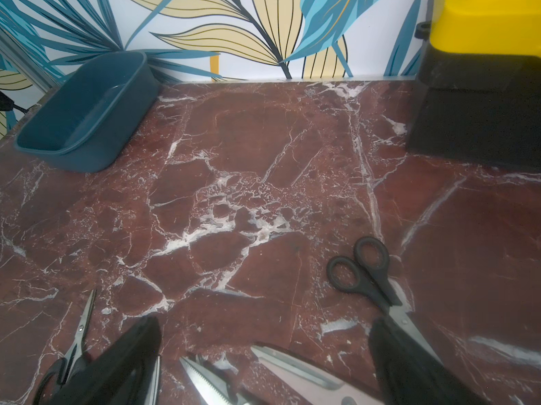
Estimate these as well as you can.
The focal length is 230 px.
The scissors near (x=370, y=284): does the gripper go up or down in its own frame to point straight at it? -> It's down.
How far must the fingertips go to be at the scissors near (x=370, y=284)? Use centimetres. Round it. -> It's 17cm.
